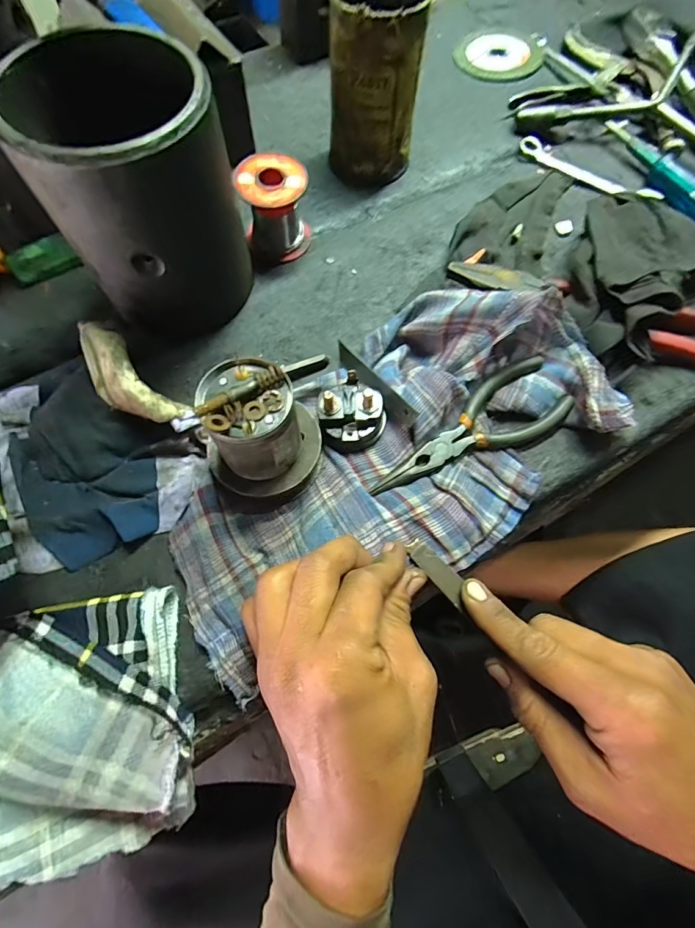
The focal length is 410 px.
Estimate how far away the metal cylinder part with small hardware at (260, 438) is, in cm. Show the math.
Edges: (261, 359), (261, 503)
Real size parallel to the image plane ~ 8.5 cm
Size in pixels = 503 - 359 = 144 px
Depth = focal length * real size / size in pixels = 410 * 8.5 / 144 = 24.2 cm
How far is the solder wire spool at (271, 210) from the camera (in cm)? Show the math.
Edges: (261, 153), (289, 262)
Real size parallel to the image plane ~ 9.0 cm
Size in pixels = sqrt((289 - 261)**2 + (262 - 153)**2) = 113 px
Depth = focal length * real size / size in pixels = 410 * 9.0 / 113 = 32.7 cm
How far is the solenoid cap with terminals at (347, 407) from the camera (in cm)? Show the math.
Edges: (351, 370), (351, 452)
Real size parallel to the image plane ~ 5.4 cm
Size in pixels = 452 - 370 = 82 px
Depth = focal length * real size / size in pixels = 410 * 5.4 / 82 = 27.0 cm
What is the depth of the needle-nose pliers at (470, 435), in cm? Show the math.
Edges: (369, 492), (544, 359)
Real size parallel to the image plane ~ 14.7 cm
Size in pixels = sqrt((544 - 369)**2 + (492 - 359)**2) = 220 px
Depth = focal length * real size / size in pixels = 410 * 14.7 / 220 = 27.4 cm
